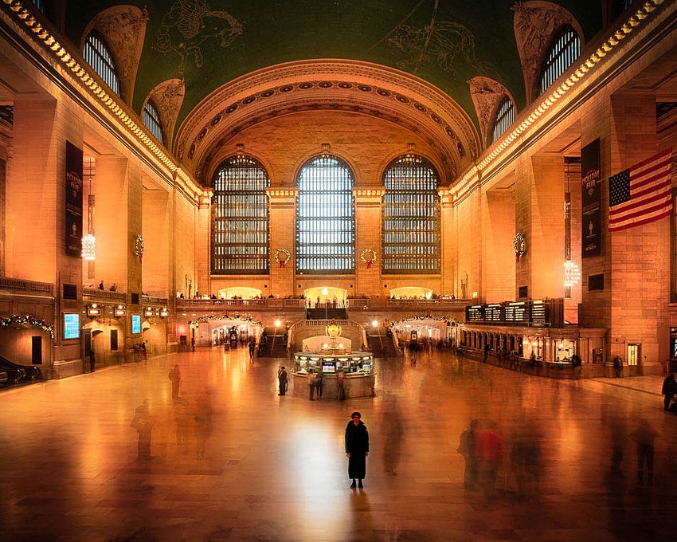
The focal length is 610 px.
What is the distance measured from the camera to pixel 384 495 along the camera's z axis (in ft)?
25.0

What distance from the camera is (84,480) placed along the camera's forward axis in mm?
8094

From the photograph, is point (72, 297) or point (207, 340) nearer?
point (72, 297)

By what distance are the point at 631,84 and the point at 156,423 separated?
1918 cm

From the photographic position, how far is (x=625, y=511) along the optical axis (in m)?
7.12

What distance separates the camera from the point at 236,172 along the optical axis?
49763mm

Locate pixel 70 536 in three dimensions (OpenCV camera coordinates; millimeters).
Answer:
(-2721, 2687, 6092)

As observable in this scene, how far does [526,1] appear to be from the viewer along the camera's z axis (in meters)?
26.5

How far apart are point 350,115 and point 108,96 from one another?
83.6 feet

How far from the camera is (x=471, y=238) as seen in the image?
42955mm

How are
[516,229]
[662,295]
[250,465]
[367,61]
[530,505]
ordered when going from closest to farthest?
[530,505], [250,465], [662,295], [516,229], [367,61]

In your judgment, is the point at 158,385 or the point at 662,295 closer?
the point at 158,385

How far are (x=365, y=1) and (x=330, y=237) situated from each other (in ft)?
72.0

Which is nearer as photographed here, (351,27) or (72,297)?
(72,297)

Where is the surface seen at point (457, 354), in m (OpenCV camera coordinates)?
(6.84, 4.79, 35.40)

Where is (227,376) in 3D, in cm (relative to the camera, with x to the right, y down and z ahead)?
(-396, 376, 2156)

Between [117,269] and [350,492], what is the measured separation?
24.9 meters

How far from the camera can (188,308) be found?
4009cm

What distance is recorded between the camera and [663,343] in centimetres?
2482

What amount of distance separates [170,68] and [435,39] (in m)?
14.7

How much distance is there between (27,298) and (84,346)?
494cm

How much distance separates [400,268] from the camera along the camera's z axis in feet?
163

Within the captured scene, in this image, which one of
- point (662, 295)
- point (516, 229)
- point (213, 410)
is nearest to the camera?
point (213, 410)
